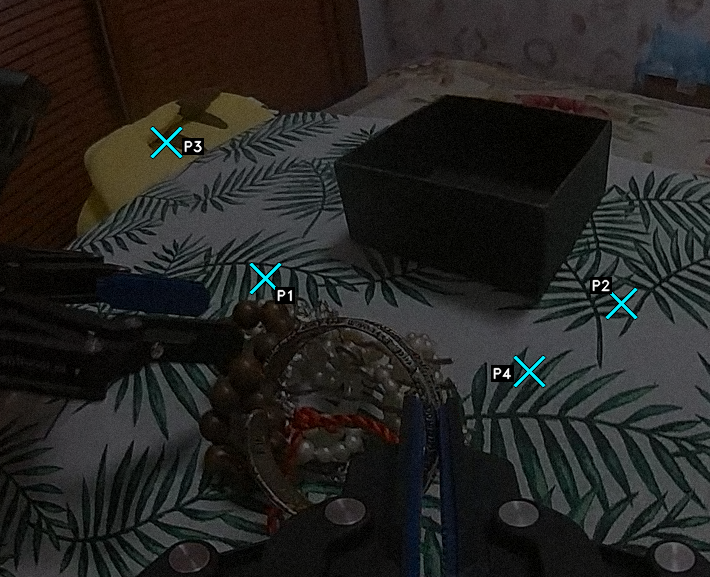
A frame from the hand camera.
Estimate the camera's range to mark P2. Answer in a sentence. By my estimate, mark P2 is 23.1 centimeters from the camera.
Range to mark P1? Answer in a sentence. Along the camera's viewing axis, mark P1 is 30.5 centimeters out.
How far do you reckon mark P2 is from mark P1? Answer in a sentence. The 3D distance between mark P2 and mark P1 comes to 20.6 centimeters.
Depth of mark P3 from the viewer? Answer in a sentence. From the lens, mark P3 is about 74.9 centimeters away.
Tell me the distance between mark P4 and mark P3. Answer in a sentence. A straight line from mark P4 to mark P3 would be 71.7 centimeters long.
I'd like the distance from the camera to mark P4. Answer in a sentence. Relative to the camera, mark P4 sits at a depth of 21.2 centimeters.
